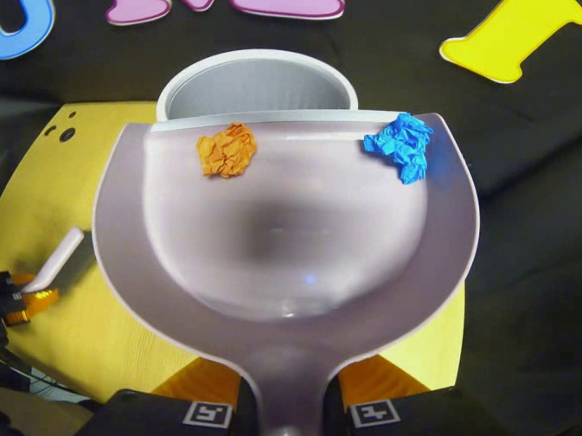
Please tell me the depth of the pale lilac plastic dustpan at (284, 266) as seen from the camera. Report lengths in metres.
0.155 metres
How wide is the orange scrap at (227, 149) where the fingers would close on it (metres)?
0.036 metres
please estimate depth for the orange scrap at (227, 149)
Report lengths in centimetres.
16.3 centimetres
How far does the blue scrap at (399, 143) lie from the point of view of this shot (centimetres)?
15.4 centimetres
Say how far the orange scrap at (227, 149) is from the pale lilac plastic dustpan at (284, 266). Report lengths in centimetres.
8.6 centimetres
